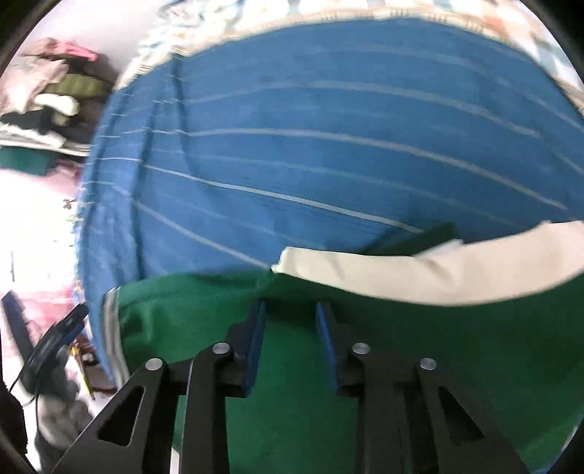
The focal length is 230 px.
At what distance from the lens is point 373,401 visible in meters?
0.053

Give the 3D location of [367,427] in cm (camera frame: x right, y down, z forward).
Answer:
(2.0, 4.9, 4.4)

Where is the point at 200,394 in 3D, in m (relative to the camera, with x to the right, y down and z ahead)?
(-0.028, 0.046, 0.055)

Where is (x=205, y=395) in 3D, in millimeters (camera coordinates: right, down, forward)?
(-27, 46, 55)

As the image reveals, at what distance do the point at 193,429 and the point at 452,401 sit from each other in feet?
0.264

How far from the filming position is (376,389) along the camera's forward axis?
2.25 inches

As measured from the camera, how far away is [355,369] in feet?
0.229

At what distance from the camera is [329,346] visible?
0.084m

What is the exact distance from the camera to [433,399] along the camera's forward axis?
0.048m

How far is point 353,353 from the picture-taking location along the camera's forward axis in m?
0.074

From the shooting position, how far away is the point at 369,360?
7.1cm

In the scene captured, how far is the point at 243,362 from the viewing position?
7.4 cm
